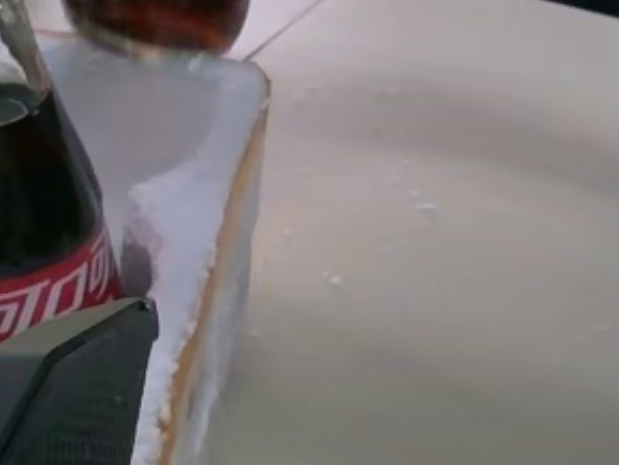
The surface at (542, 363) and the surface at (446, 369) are 0.04 metres apart.
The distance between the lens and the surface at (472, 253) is 0.38 metres.
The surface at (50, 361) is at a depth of 0.08 metres.
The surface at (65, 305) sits 0.20 metres from the camera.
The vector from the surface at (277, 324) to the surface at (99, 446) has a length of 0.26 metres.
